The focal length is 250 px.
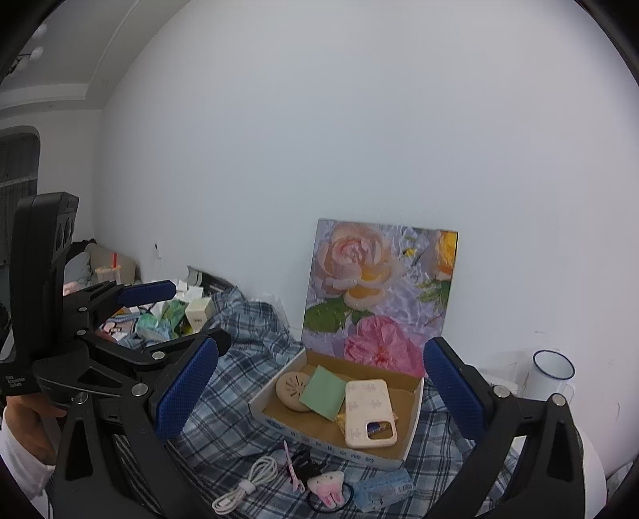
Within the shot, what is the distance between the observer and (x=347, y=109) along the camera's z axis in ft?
1.528

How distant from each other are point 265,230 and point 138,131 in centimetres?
116.1

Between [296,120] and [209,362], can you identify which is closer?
[209,362]

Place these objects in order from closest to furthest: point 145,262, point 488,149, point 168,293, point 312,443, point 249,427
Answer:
1. point 168,293
2. point 312,443
3. point 249,427
4. point 488,149
5. point 145,262

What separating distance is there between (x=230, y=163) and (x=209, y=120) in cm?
22.0

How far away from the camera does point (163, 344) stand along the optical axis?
0.101 meters

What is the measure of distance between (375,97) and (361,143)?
0.119 meters

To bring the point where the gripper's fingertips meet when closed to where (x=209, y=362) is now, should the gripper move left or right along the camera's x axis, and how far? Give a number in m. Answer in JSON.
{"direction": "left", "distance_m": 0.050}

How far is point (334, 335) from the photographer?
19.93 inches

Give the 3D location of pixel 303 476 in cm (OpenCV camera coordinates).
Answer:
(-1.8, 25.1, 21.3)

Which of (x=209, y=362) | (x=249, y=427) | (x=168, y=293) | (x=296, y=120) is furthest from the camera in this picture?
(x=296, y=120)

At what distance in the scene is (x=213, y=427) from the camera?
29.5cm

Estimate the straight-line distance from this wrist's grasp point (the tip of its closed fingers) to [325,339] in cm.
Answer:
40.4

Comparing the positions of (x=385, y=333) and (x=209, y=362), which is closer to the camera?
(x=209, y=362)

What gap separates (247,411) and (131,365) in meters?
0.327

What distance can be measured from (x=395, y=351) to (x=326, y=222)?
30.5 centimetres

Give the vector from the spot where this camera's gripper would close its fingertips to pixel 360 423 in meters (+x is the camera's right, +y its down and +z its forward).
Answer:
(0.057, 0.185, 0.164)

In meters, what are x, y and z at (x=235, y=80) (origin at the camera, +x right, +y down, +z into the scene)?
(-0.271, -0.603, 0.587)

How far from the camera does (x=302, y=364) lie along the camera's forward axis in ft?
1.499

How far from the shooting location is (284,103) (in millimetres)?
532

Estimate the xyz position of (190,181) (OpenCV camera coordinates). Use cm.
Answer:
(-46.0, -30.7, 75.5)

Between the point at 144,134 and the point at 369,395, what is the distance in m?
1.471

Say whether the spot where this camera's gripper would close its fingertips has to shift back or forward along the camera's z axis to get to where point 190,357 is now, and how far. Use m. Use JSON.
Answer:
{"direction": "back", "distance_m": 0.045}

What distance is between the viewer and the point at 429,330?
40.7 centimetres

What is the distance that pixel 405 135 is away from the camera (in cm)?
42.3

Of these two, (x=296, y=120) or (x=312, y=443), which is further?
(x=296, y=120)

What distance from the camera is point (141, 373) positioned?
83 mm
